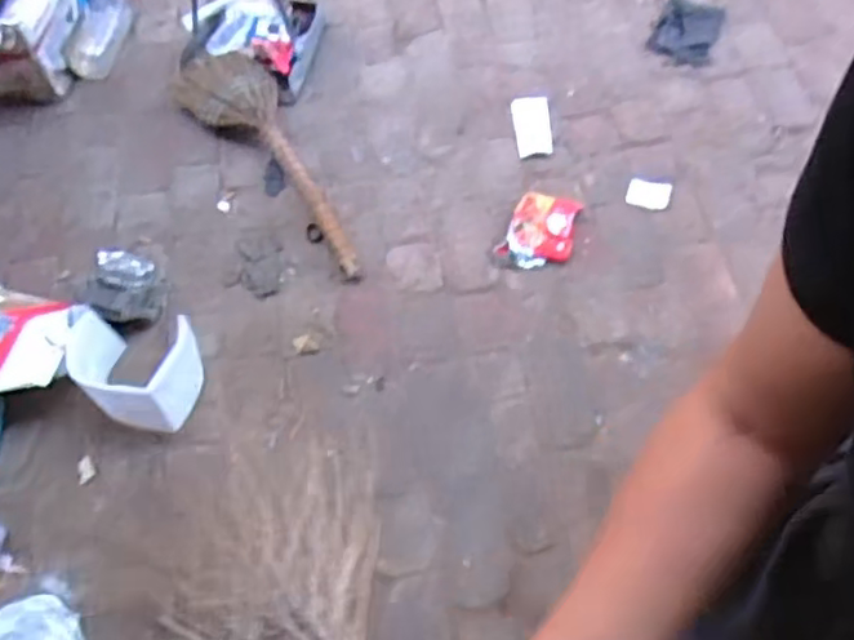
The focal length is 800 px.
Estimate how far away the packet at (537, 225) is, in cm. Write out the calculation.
Edges: (543, 193), (525, 269)
True size ≈ 17.0 cm
Size in pixels = √((543 − 525)² + (269 − 193)²) = 78 px
Depth = focal length × true size / size in pixels = 800 × 17.0 / 78 = 174.4 cm
